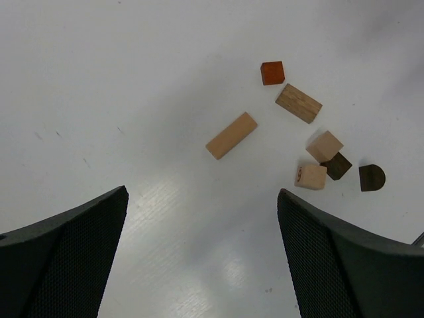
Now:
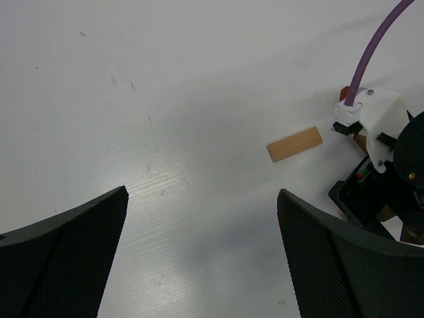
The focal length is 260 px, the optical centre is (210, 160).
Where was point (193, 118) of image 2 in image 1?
[127, 144]
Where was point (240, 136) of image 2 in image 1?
[178, 146]
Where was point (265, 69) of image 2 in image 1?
[182, 73]
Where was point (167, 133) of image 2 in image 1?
[107, 168]
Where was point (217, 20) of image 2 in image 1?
[120, 42]
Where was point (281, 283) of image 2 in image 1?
[262, 272]
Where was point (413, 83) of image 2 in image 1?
[325, 38]
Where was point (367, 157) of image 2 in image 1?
moved
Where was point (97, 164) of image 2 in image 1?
hidden
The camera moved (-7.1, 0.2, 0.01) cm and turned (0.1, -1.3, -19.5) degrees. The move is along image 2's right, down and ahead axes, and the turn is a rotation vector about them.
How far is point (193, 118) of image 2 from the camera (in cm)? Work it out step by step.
In image 1: (127, 144)
Lens distortion: small
With the camera's turn undone = (127, 144) rotated by (-0.1, 1.3, 19.5) degrees = (143, 119)
Disparity in x = 143 - 193 = -50 px
Pixels from centre = 143 - 210 = -67 px
Depth = (focal length * move right - pixels from centre * move ahead) / disparity = (260 * (-7.1) - (-67) * 0.01) / (-50) = (-1846 - (-0.67)) / (-50) = -1845.33 / (-50) = 36.9 cm
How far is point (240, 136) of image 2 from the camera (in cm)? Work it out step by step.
In image 1: (178, 146)
Lens distortion: small
With the camera's turn undone = (178, 146) rotated by (-0.1, 1.3, 19.5) degrees = (190, 138)
Disparity in x = 190 - 240 = -50 px
Pixels from centre = 190 - 210 = -20 px
Depth = (focal length * move right - pixels from centre * move ahead) / disparity = (260 * (-7.1) - (-20) * 0.01) / (-50) = (-1846 - (-0.2)) / (-50) = -1845.8 / (-50) = 36.9 cm
